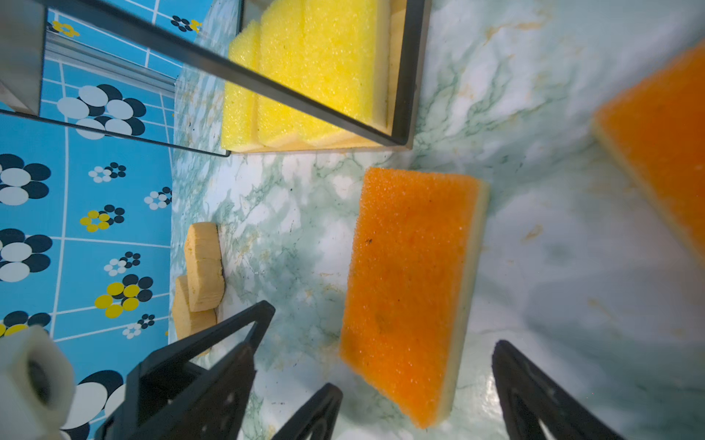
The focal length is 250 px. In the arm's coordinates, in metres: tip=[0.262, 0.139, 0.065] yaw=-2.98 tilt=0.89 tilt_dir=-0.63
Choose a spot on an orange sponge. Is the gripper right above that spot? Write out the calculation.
Orange sponge: pixel (417, 242)
Spot straight below the gripper: (417, 329)
Gap right in the picture ≈ 0.002 m
Gap up in the picture ≈ 0.040 m
Picture right, in the arm's axes = (cos(yaw), sin(yaw)) = (cos(-2.98), sin(-2.98)) = (-0.987, -0.161)
Picture up, in the arm's axes = (-sin(yaw), cos(yaw)) = (0.161, -0.987)
Move = gap right * picture right + gap up * picture up = 0.002 * (-0.987, -0.161) + 0.040 * (0.161, -0.987) = (0.004, -0.040) m
Target = tip + move = (0.262, 0.139) + (0.004, -0.040) = (0.266, 0.099) m
Length of the move = sqrt(0.004^2 + (-0.040)^2) = 0.040 m
Lined up (within 0.02 m)? 0.040 >= 0.02, so no
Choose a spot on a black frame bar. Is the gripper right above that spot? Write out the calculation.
Black frame bar: pixel (174, 46)
Spot straight below the gripper: (417, 329)
Gap right in the picture ≈ -0.014 m
Gap up in the picture ≈ 0.088 m
Picture right, in the arm's axes = (cos(yaw), sin(yaw)) = (cos(-2.98), sin(-2.98)) = (-0.987, -0.161)
Picture up, in the arm's axes = (-sin(yaw), cos(yaw)) = (0.161, -0.987)
Move = gap right * picture right + gap up * picture up = -0.014 * (-0.987, -0.161) + 0.088 * (0.161, -0.987) = (0.028, -0.085) m
Target = tip + move = (0.262, 0.139) + (0.028, -0.085) = (0.290, 0.054) m
Length of the move = sqrt(0.028^2 + (-0.085)^2) = 0.089 m
Lined up (within 0.02 m)? 0.089 >= 0.02, so no
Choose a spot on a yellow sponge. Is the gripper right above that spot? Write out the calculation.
Yellow sponge: pixel (238, 138)
Spot straight below the gripper: (417, 329)
Gap right in the picture ≈ -0.197 m
Gap up in the picture ≈ 0.142 m
Picture right, in the arm's axes = (cos(yaw), sin(yaw)) = (cos(-2.98), sin(-2.98)) = (-0.987, -0.161)
Picture up, in the arm's axes = (-sin(yaw), cos(yaw)) = (0.161, -0.987)
Move = gap right * picture right + gap up * picture up = -0.197 * (-0.987, -0.161) + 0.142 * (0.161, -0.987) = (0.217, -0.108) m
Target = tip + move = (0.262, 0.139) + (0.217, -0.108) = (0.479, 0.031) m
Length of the move = sqrt(0.217^2 + (-0.108)^2) = 0.242 m
Lined up (within 0.02 m)? 0.242 >= 0.02, so no
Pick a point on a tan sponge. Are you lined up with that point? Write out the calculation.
Tan sponge: pixel (202, 248)
Spot straight below the gripper: (417, 329)
Gap right in the picture ≈ -0.352 m
Gap up in the picture ≈ 0.036 m
Picture right, in the arm's axes = (cos(yaw), sin(yaw)) = (cos(-2.98), sin(-2.98)) = (-0.987, -0.161)
Picture up, in the arm's axes = (-sin(yaw), cos(yaw)) = (0.161, -0.987)
Move = gap right * picture right + gap up * picture up = -0.352 * (-0.987, -0.161) + 0.036 * (0.161, -0.987) = (0.353, 0.021) m
Target = tip + move = (0.262, 0.139) + (0.353, 0.021) = (0.615, 0.160) m
Length of the move = sqrt(0.353^2 + 0.021^2) = 0.354 m
Lined up (within 0.02 m)? 0.354 >= 0.02, so no
